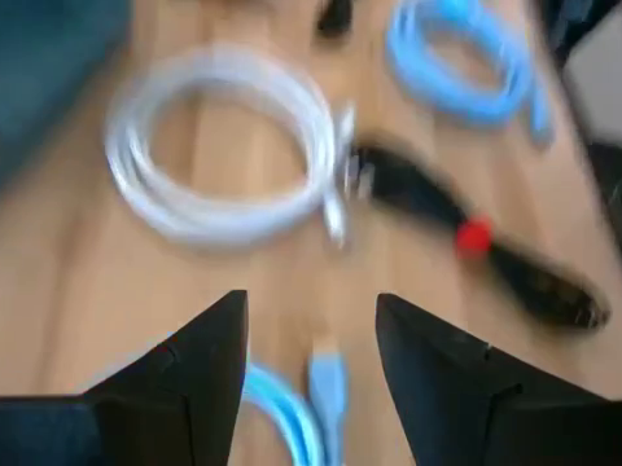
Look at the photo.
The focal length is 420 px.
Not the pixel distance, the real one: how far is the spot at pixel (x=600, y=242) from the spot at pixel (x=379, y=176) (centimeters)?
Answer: roughly 18.3 centimetres
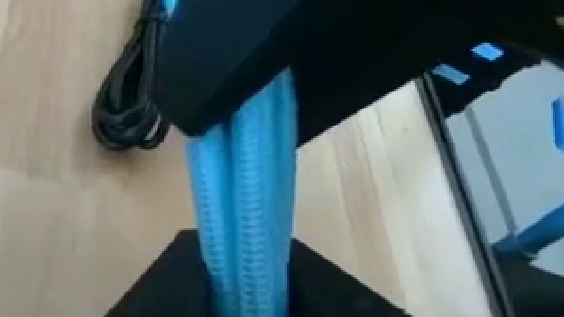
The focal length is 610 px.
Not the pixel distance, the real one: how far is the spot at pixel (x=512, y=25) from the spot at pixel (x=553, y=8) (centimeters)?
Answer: roughly 0.6 centimetres
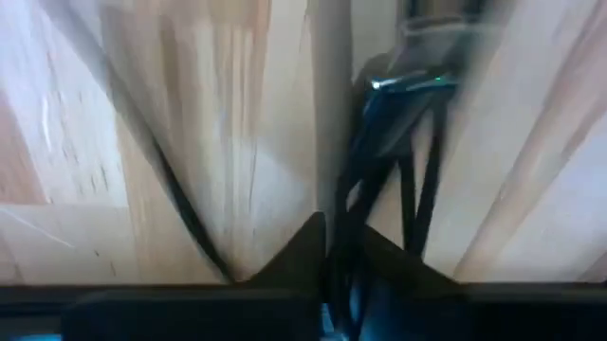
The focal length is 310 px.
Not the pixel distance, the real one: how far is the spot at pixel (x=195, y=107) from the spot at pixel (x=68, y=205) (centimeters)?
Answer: roughly 7.0 centimetres
